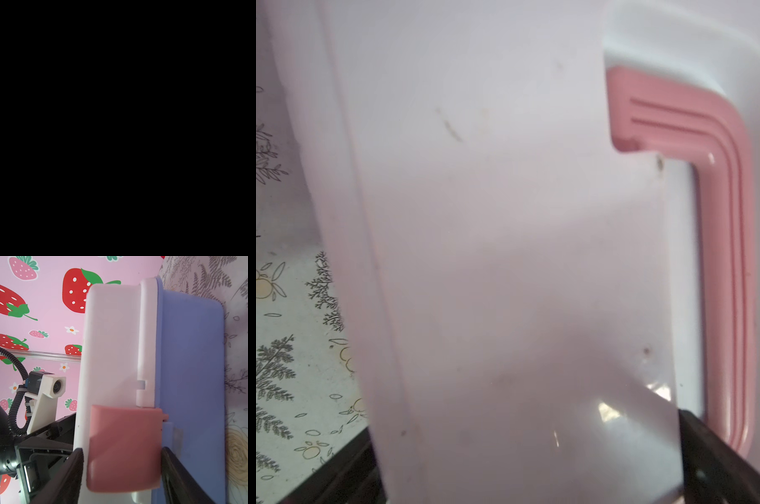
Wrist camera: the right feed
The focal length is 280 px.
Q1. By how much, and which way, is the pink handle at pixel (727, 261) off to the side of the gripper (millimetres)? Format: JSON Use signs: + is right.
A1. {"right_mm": 57}

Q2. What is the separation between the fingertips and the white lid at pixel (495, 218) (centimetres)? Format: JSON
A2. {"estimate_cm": 7.0}

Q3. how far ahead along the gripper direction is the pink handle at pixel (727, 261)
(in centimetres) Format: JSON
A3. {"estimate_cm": 1.2}

